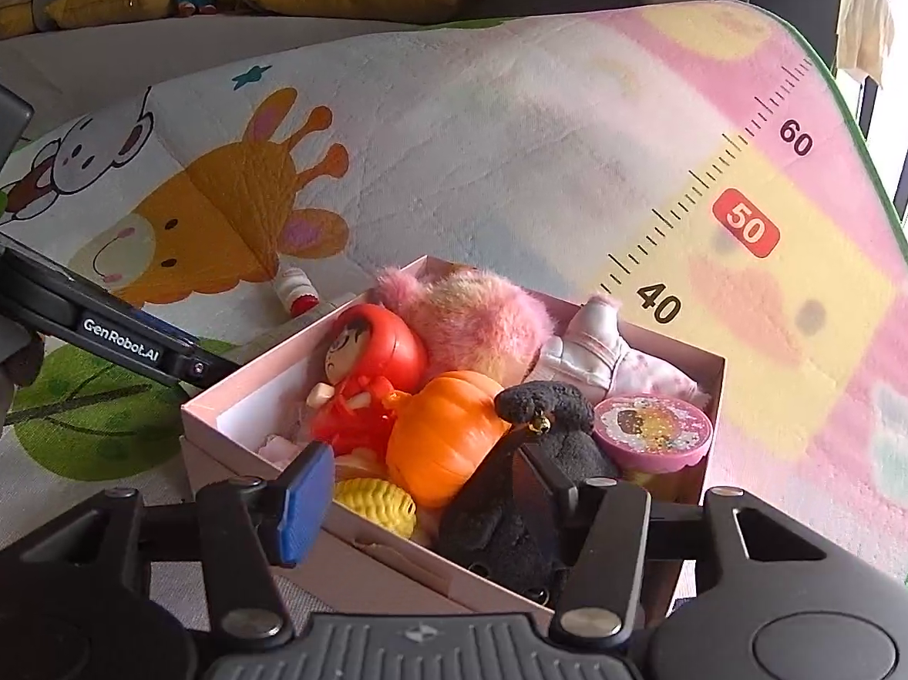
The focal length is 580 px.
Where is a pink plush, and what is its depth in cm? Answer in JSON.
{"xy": [475, 322], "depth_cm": 27.9}
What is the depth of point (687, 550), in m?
0.080
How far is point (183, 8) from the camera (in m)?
1.117
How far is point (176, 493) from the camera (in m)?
0.260
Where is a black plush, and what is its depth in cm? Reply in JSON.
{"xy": [483, 534], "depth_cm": 19.0}
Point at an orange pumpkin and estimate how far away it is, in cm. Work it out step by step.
Location: (449, 426)
Endpoints: (393, 481), (479, 373)
Size in the image = √((479 − 393)² + (481 − 373)²) = 138 px
Physical size ≈ 5.4 cm
Distance = focal length × physical size / size in the image = 580 × 5.4 / 138 = 22.7 cm
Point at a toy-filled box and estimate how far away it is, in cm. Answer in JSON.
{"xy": [364, 568], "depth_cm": 18.7}
